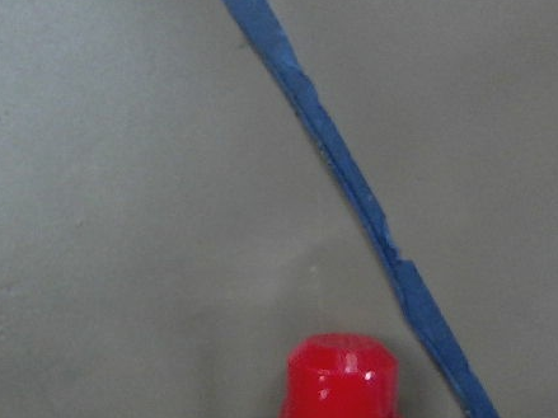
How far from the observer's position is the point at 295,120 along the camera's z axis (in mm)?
156

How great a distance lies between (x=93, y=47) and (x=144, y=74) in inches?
0.60

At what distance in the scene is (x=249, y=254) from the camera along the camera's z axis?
157mm

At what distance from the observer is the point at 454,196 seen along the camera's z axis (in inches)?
6.05

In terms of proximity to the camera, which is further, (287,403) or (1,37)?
(1,37)

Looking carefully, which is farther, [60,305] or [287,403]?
[60,305]

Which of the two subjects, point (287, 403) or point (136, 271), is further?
point (136, 271)

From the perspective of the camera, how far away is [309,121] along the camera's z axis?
0.15 metres

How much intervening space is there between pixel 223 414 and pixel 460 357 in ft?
0.22

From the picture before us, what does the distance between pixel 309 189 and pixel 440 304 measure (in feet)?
0.15

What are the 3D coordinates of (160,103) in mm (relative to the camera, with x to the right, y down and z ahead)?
(-31, -28, 158)

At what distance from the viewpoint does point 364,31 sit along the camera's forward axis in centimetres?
15.4

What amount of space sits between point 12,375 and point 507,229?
140 millimetres

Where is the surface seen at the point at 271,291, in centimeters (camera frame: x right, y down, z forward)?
(-0.2, 2.2, 15.7)

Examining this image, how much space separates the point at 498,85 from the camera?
0.15 metres

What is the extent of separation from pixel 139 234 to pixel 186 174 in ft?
0.07

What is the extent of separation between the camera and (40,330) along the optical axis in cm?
16.2

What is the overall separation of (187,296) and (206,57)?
63 mm

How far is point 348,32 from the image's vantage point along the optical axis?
0.15 metres

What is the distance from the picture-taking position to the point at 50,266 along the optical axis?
0.528 ft

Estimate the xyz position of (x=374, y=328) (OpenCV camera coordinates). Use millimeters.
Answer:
(25, 32, 156)
